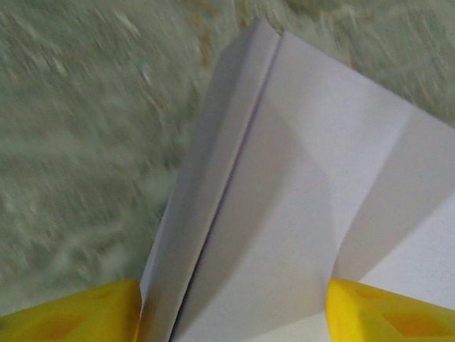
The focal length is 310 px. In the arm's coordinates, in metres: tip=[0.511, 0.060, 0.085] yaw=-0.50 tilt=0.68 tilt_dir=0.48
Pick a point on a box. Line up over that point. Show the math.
Box: at (288, 199)
Going straight down, the gripper lands at: (233, 297)
Error right in the image ≈ 0.009 m
Error up in the image ≈ 0.030 m
Image right, in the arm's axes = (cos(yaw), sin(yaw)) = (cos(-0.50), sin(-0.50)) = (0.878, -0.479)
Image up, in the arm's axes = (-sin(yaw), cos(yaw)) = (0.479, 0.878)
Move = error right * image right + error up * image up = 0.009 * (0.878, -0.479) + 0.030 * (0.479, 0.878) = (0.022, 0.022) m
New position = tip + move = (0.511, 0.060) + (0.022, 0.022) = (0.533, 0.082) m
Length of the move = sqrt(0.022^2 + 0.022^2) = 0.031 m
Lined up to begin with (within 0.02 m)? 0.031 >= 0.02, so no
